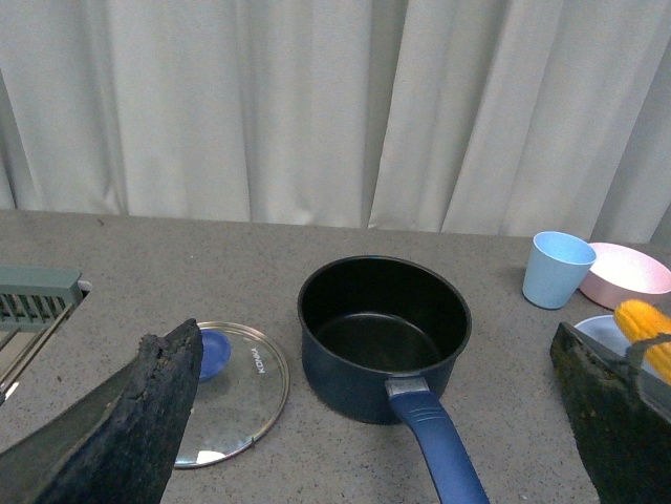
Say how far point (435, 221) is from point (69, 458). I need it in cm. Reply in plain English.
It's about 69.1 cm.
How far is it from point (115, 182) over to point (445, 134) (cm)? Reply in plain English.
Around 53.2 cm.
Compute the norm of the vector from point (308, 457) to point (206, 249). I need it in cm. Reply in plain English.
I'd say 36.6 cm.
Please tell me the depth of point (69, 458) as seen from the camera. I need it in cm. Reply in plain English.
That's 5.9 cm.
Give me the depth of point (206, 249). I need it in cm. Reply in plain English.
62.8 cm.
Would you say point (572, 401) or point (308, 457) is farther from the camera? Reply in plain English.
Point (308, 457) is the more distant one.
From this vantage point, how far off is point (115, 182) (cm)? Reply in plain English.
It's roughly 68.2 cm from the lens.
